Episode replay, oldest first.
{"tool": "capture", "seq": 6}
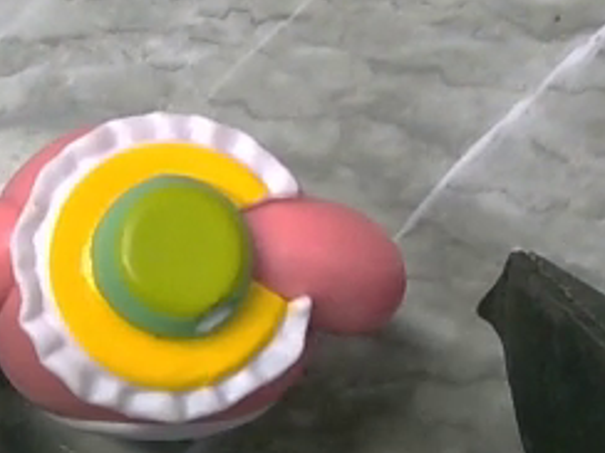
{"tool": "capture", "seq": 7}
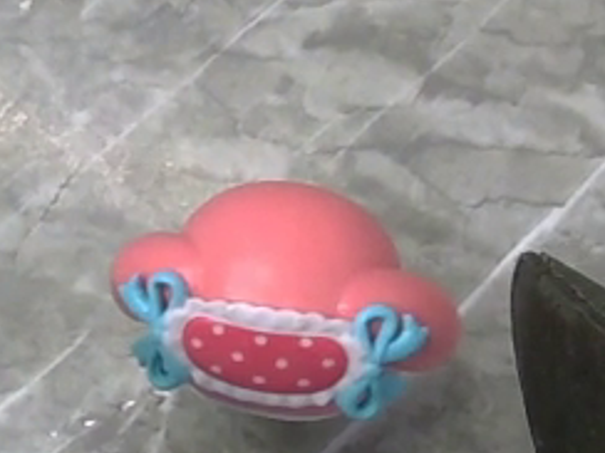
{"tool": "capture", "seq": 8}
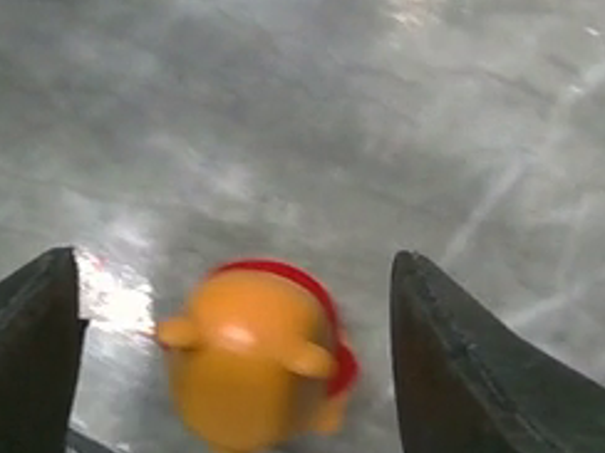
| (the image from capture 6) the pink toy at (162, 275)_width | 4 centimetres |
